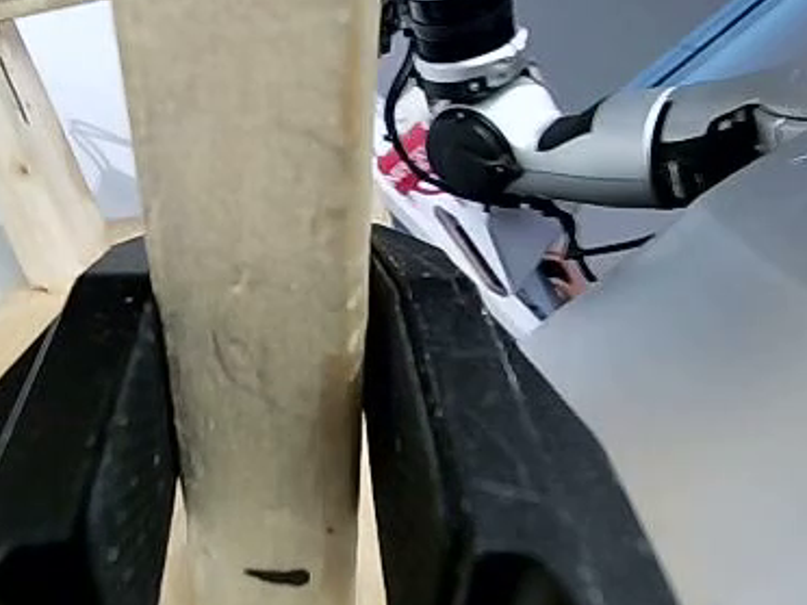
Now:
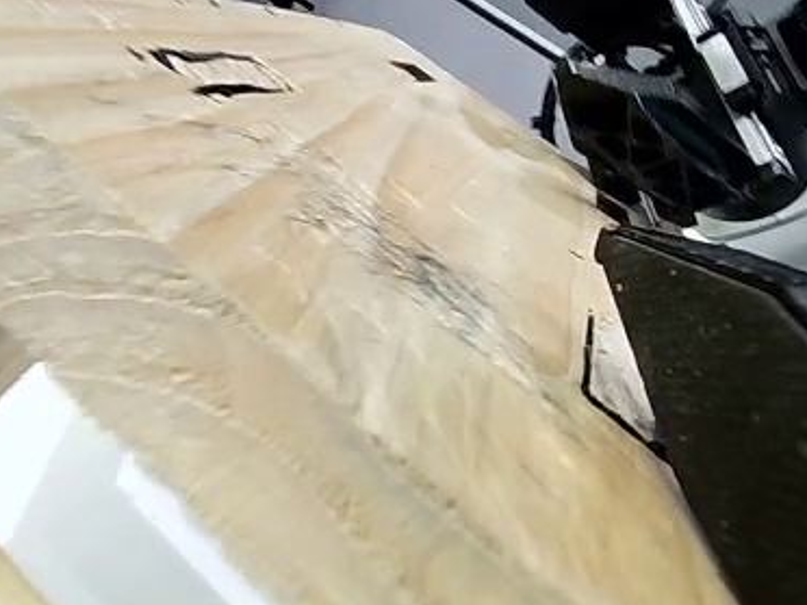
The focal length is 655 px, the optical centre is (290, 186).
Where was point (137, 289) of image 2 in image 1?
moved
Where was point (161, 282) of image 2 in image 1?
moved
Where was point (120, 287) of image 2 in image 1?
moved
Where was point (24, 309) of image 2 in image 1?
moved
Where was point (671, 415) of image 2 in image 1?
on the gripper
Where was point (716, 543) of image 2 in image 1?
on the gripper
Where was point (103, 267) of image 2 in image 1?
moved
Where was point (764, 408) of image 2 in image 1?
on the gripper
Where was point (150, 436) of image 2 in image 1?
moved
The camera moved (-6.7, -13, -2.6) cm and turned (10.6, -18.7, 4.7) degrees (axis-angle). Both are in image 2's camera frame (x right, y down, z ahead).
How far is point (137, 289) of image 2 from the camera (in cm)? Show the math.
Same point in image 1: it moved, so can't triangulate
Depth by eye ≈ 6.4 cm
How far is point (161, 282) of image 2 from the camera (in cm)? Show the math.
Same point in image 1: it moved, so can't triangulate
Depth by eye ≈ 6.3 cm
